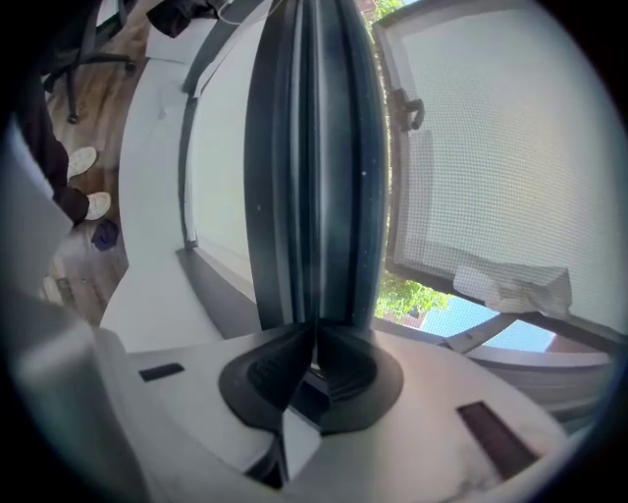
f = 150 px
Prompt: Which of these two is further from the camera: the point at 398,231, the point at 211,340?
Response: The point at 398,231

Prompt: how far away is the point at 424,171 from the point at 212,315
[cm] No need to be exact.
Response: 52 cm

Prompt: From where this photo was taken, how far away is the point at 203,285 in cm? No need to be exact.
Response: 32 cm

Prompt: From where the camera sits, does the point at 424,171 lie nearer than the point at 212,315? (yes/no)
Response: No

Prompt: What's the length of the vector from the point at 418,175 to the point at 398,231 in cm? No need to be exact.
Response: 14 cm

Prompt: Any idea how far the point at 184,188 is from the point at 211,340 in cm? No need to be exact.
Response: 78 cm

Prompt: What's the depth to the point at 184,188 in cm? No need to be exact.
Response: 58 cm

